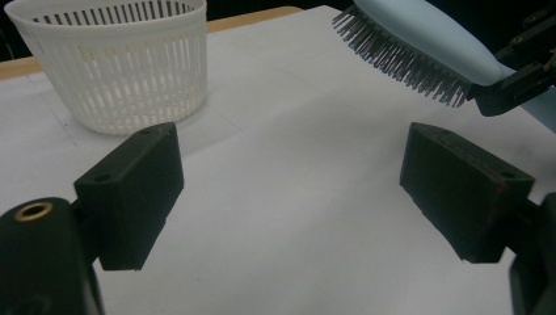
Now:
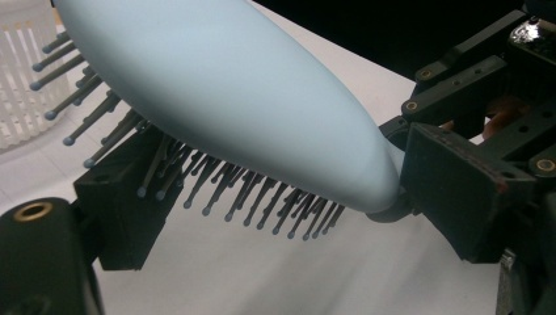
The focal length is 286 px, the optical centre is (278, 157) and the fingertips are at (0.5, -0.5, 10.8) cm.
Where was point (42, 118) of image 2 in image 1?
[190, 104]
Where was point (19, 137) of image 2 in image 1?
[176, 116]
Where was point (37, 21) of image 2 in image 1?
[192, 33]
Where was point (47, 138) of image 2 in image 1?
[195, 117]
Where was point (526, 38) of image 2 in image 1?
out of view
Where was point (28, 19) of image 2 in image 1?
[186, 31]
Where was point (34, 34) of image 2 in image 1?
[189, 43]
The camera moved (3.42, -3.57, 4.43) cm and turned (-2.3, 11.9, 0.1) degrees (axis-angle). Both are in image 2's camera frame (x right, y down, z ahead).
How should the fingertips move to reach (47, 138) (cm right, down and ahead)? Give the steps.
Match in image 1: (195, 117)
Lens distortion: small
With the camera's turn undone = (195, 117) rotated by (2.3, -11.9, -0.1) degrees = (124, 101)
Disparity in x = 124 - 47 = 77 px
Pixels from centre = 124 - 278 = -154 px
Depth = (focal length * move right - pixels from centre * move ahead) / disparity = (286 * 3.42 - (-154) * 4.43) / 77 = (978.12 - (-682.22)) / 77 = 1660.34 / 77 = 21.6 cm
Right of the camera ≈ -17.6 cm
Down from the camera ≈ -1.5 cm
From the fingertips = (right, down, depth) - fingertips = (-17.6, -1.5, 21.6) - (0.5, -0.5, 10.8) = (-18.1, -1.0, 10.8) cm
Between the fingers? no
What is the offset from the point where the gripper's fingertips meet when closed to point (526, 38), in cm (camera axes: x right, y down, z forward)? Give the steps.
Match in image 1: out of view, so can't triangulate
Depth ≈ 12.6 cm
Right of the camera = (x - centre x) * depth / focal length = (526 - 278) * 12.6 / 286 = 10.9 cm
Down from the camera = (y - centre y) * depth / focal length = (38 - 157) * 12.6 / 286 = -5.2 cm
From the fingertips = (right, down, depth) - fingertips = (10.9, -5.2, 12.6) - (0.5, -0.5, 10.8) = (10.4, -4.7, 1.8) cm
Between the fingers? no
